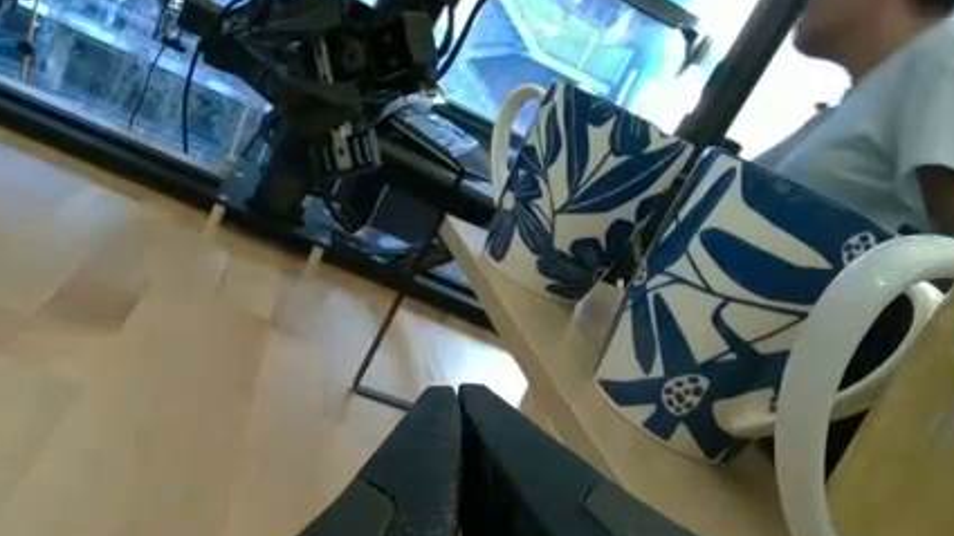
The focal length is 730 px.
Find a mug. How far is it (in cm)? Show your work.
Position in the image: (759, 241)
Edge pixels: (658, 441), (800, 186)
Apparent size = √((800 - 658)² + (441 - 186)²) = 292 px
Physical size ≈ 11.1 cm
Distance = focal length · physical size / apparent size = 730 · 11.1 / 292 = 27.8 cm
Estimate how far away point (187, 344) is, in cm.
49.5
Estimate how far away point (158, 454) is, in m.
0.383
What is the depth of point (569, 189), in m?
0.411
